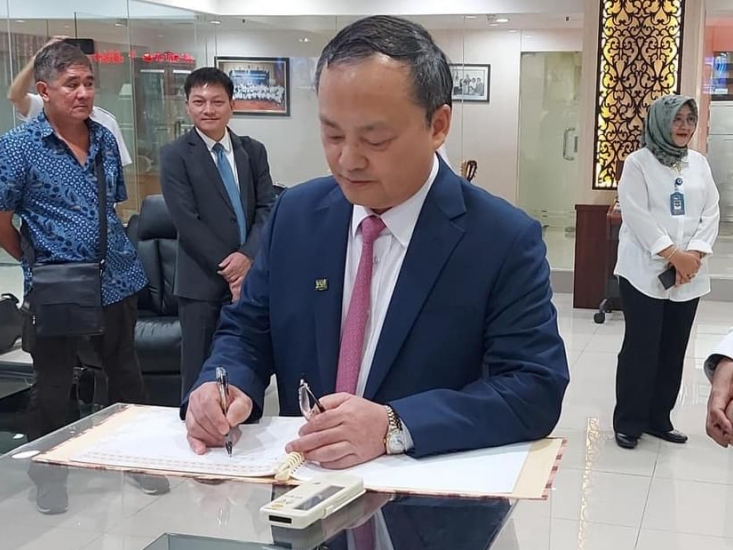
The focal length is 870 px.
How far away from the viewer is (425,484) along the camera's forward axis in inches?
50.4

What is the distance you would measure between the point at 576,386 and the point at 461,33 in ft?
13.3

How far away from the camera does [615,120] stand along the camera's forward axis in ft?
22.3

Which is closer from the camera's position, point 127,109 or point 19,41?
point 19,41

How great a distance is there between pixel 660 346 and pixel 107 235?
2454mm

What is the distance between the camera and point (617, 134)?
22.3ft

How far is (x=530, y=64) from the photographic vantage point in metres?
7.80

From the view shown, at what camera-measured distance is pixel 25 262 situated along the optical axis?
3301 millimetres

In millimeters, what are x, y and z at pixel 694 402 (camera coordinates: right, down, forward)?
(1791, 698, 4667)

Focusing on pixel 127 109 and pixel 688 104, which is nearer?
pixel 688 104

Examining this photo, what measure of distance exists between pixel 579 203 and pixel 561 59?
1.54 metres

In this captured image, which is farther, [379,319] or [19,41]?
[19,41]

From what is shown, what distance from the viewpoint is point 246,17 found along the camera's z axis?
8.18 metres

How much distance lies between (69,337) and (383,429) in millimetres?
2303

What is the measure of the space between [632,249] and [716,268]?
172 inches

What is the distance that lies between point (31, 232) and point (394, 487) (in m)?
2.37

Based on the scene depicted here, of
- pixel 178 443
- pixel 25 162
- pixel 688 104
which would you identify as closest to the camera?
pixel 178 443

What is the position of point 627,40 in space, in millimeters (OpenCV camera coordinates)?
(2057, -1850, 6696)

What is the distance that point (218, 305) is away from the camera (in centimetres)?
396

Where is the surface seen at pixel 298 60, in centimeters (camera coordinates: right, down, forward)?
(-62, -196, 798)

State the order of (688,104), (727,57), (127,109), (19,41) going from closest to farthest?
(688,104) → (19,41) → (127,109) → (727,57)

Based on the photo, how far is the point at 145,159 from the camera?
7.31 m

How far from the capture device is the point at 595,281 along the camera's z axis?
6.97m
